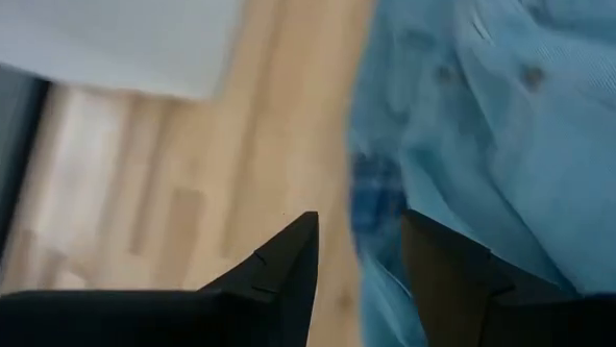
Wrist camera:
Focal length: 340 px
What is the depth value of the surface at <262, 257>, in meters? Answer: 0.074
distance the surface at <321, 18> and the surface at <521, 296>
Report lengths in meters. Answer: 0.363
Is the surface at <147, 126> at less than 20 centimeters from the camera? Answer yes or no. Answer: No
